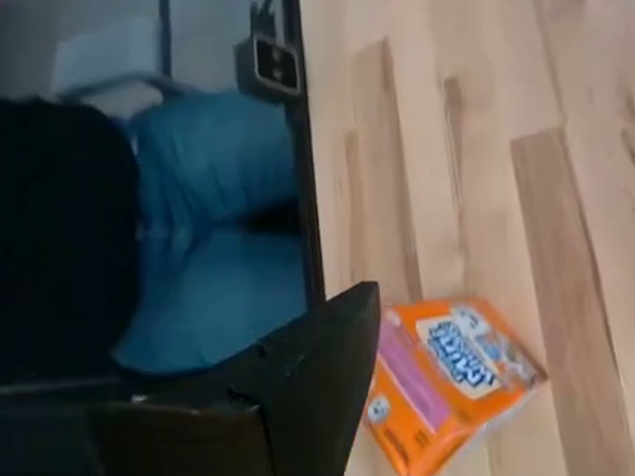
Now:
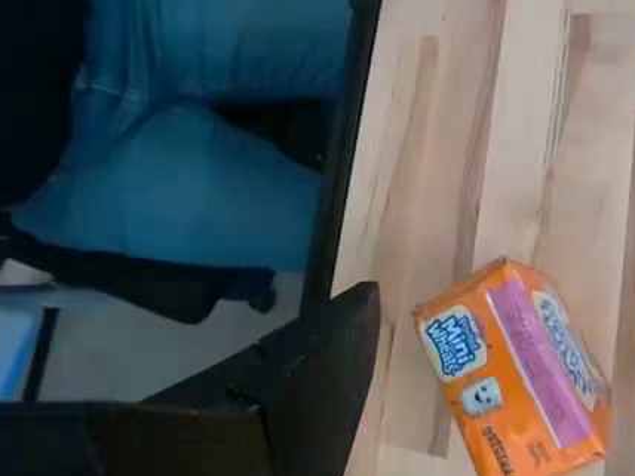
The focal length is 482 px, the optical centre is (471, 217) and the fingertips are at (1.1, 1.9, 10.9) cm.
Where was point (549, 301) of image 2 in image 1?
[475, 317]
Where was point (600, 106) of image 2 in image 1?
[481, 146]
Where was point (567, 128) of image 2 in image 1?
[463, 171]
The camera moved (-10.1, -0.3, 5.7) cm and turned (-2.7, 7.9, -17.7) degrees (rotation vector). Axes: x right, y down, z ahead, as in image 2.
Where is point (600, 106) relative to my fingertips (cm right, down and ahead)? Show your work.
Same point in image 1: (481, 146)
Lens distortion: small
With the camera's turn undone = (481, 146) rotated by (2.7, -7.9, 17.7) degrees = (440, 119)
Shift in x = 440 - 600 = -160 px
Pixels from centre = 440 - 471 = -31 px
Depth = (focal length × move right - pixels from centre × move ahead) / shift = (482 × (-10.1) - (-31) × 5.7) / (-160) = (-4868.2 - (-176.7)) / (-160) = -4691.5 / (-160) = 29.3 cm
Right of the camera = (x - centre x) × depth / focal length = (600 - 471) × 29.3 / 482 = 7.8 cm
Down from the camera = (y - centre y) × depth / focal length = (106 - 217) × 29.3 / 482 = -6.7 cm
From the fingertips = (right, down, depth) - fingertips = (7.8, -6.7, 29.3) - (1.1, 1.9, 10.9) = (6.7, -8.6, 18.4) cm
If I closed now, would that point be between the fingertips? no
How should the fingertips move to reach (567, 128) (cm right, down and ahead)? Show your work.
Same point in image 1: (463, 171)
Lens distortion: small
With the camera's turn undone = (463, 171) rotated by (2.7, -7.9, 17.7) degrees = (415, 137)
Shift in x = 415 - 567 = -152 px
Pixels from centre = 415 - 471 = -56 px
Depth = (focal length × move right - pixels from centre × move ahead) / shift = (482 × (-10.1) - (-56) × 5.7) / (-152) = (-4868.2 - (-319.2)) / (-152) = -4549 / (-152) = 29.9 cm
Right of the camera = (x - centre x) × depth / focal length = (567 - 471) × 29.9 / 482 = 6.0 cm
Down from the camera = (y - centre y) × depth / focal length = (128 - 217) × 29.9 / 482 = -5.5 cm
From the fingertips = (right, down, depth) - fingertips = (6.0, -5.5, 29.9) - (1.1, 1.9, 10.9) = (4.9, -7.4, 19.0) cm
If I closed now, would that point be between the fingertips? no
